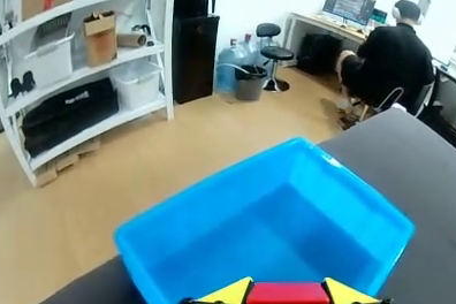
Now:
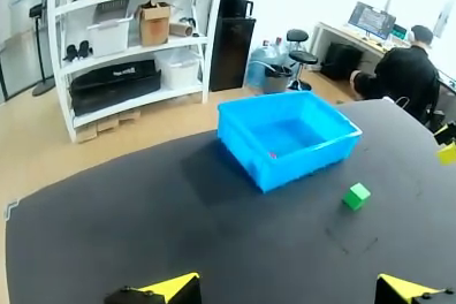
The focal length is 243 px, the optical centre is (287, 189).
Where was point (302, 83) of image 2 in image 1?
[278, 82]
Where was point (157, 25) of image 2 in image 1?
[102, 40]
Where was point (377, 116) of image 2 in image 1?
[396, 146]
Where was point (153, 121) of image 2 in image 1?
[116, 149]
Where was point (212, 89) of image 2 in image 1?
[178, 101]
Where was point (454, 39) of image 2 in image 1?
[439, 20]
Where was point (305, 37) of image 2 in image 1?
[277, 30]
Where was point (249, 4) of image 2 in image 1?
[210, 0]
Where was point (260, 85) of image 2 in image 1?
[232, 90]
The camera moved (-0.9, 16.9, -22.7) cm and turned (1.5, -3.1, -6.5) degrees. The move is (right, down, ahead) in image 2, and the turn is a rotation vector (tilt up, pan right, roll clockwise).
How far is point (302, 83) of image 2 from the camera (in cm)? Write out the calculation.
Match in image 1: (278, 82)
Lens distortion: too large to triangulate
Depth by eye ≈ 241.6 cm
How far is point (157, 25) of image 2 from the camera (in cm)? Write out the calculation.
Match in image 1: (102, 40)
Lens distortion: too large to triangulate
Depth by eye ≈ 106.5 cm
